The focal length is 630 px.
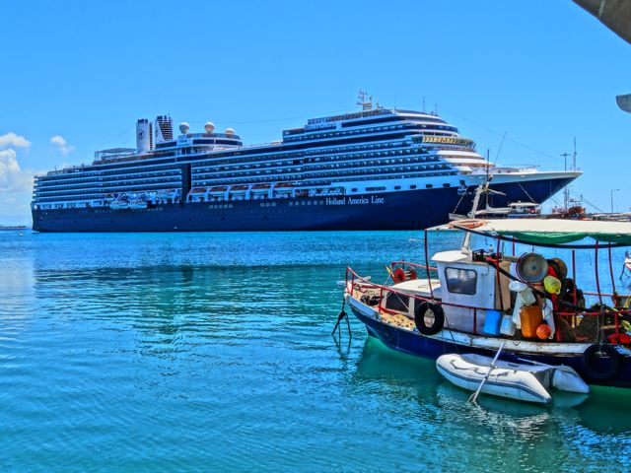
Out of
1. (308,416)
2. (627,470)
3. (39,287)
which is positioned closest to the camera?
(627,470)

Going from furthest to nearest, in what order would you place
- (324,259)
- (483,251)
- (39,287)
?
(324,259), (39,287), (483,251)

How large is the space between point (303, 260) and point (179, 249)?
2168 cm

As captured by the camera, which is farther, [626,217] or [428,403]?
[626,217]

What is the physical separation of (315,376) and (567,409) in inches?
218

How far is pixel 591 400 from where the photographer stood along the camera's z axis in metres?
12.9

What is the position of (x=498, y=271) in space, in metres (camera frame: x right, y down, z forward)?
(4.19, 0.80, 14.39)

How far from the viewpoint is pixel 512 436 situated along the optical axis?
11.1 m

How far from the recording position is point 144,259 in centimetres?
5156

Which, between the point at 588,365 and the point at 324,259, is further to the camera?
the point at 324,259

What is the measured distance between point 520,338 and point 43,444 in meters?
9.88

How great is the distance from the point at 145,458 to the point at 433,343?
7491mm

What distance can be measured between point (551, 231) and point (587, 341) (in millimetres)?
2489

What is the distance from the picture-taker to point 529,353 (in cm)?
1344

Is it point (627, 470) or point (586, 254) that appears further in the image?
point (586, 254)

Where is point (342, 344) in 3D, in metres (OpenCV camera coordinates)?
(0.79, 3.14, 18.30)

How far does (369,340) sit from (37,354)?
373 inches

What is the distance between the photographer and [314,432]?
11438 millimetres

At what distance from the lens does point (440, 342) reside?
15.0m

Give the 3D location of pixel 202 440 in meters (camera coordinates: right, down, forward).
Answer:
(-1.99, 3.60, 11.05)

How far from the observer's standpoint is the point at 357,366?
52.4 feet

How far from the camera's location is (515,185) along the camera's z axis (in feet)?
247

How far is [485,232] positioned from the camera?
1445cm
